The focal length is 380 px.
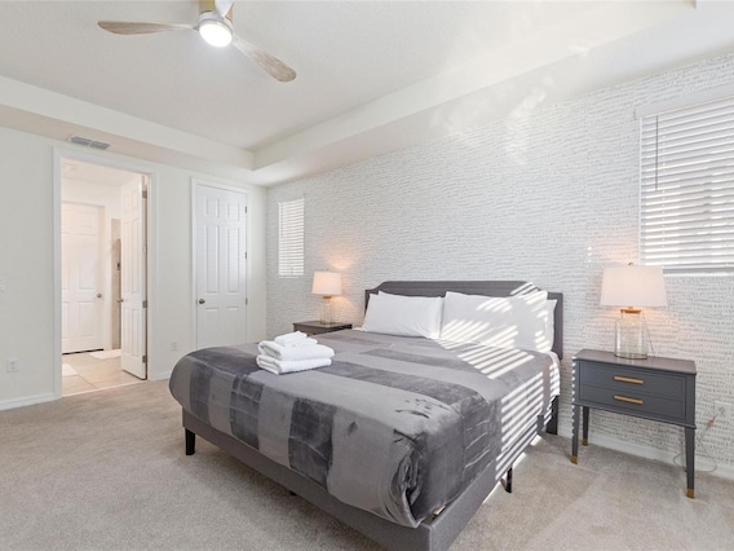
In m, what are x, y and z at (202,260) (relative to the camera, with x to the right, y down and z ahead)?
(-2.15, -0.20, 4.84)

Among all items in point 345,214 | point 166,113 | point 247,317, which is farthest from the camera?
point 247,317

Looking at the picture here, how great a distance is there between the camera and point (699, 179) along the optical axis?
96.8 inches

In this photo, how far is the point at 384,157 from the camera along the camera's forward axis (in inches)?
163

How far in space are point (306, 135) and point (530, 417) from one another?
3.37m

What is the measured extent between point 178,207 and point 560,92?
4212mm

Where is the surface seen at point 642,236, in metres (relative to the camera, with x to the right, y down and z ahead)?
(1.90, -0.27, 2.63)

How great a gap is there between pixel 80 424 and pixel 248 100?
10.1 feet

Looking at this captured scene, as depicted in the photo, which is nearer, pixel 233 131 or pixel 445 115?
pixel 445 115

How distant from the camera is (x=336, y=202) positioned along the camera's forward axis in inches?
183

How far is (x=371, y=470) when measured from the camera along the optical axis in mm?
1296

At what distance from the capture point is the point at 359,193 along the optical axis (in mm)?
4393

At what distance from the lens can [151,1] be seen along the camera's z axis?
85.9 inches

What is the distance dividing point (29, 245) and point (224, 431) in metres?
3.06

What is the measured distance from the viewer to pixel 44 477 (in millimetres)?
2188

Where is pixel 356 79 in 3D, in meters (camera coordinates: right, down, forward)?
(-0.09, -1.58, 3.03)

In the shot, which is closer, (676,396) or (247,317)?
(676,396)

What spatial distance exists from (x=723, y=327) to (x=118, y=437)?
4.16 meters

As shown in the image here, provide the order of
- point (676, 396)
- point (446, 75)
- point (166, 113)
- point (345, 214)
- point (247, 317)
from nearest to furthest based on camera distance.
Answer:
point (676, 396) → point (446, 75) → point (166, 113) → point (345, 214) → point (247, 317)

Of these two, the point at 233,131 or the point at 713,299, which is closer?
the point at 713,299

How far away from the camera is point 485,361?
230cm

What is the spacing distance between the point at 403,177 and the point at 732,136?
2.47 meters

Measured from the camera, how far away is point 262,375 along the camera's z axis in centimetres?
193
